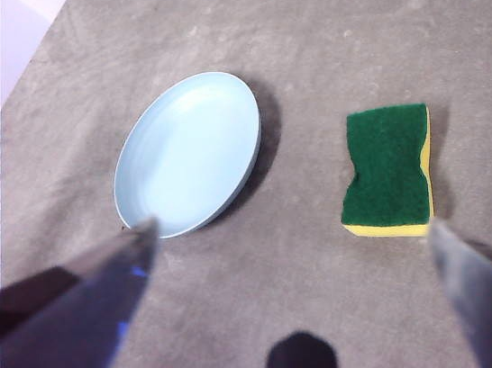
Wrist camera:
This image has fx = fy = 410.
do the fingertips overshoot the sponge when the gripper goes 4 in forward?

No

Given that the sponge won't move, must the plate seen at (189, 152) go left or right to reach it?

Right

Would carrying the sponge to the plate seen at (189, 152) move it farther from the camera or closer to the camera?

Farther

